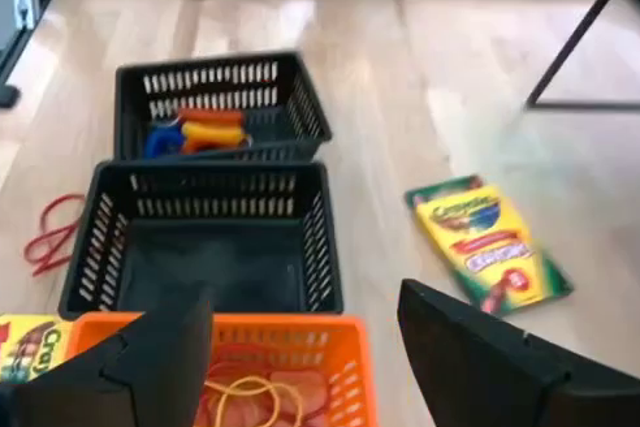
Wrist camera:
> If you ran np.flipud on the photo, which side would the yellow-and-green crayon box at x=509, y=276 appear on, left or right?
right
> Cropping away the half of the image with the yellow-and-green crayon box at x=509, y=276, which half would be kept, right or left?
left
